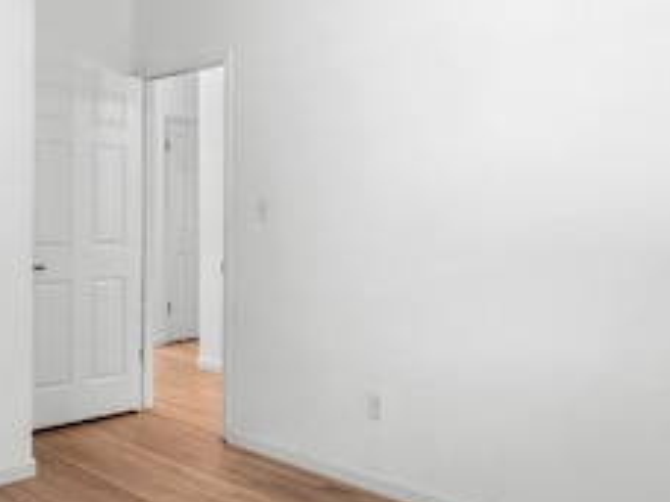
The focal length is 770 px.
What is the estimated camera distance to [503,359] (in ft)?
10.5

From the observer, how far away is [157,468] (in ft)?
12.8

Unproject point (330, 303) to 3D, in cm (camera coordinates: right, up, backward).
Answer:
(-4, -26, -386)

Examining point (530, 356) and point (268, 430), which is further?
point (268, 430)

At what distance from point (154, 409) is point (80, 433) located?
0.66m

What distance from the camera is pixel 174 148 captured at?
7558 mm

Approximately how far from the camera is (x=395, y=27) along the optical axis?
11.6 ft

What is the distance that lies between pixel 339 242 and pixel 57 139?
1.94 metres

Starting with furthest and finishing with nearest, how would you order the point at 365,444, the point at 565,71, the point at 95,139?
the point at 95,139 > the point at 365,444 > the point at 565,71

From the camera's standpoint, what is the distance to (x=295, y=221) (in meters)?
3.99

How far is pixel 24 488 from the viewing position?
3.54 metres

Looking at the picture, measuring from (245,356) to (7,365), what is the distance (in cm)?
126

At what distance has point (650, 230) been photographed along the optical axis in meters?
2.82

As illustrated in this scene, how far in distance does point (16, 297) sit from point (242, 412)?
1.38 metres

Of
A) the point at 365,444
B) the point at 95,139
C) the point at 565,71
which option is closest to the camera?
the point at 565,71

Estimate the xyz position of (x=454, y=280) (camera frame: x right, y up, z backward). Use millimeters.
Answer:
(490, -124, -3371)

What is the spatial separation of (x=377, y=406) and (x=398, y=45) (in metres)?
1.67

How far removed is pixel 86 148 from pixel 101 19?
0.82m

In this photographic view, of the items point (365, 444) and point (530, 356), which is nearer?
point (530, 356)

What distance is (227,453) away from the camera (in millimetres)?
4180

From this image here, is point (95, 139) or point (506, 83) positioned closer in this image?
point (506, 83)

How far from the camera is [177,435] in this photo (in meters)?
4.48

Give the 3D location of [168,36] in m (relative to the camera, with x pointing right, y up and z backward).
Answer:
(-1.03, 1.31, -4.60)
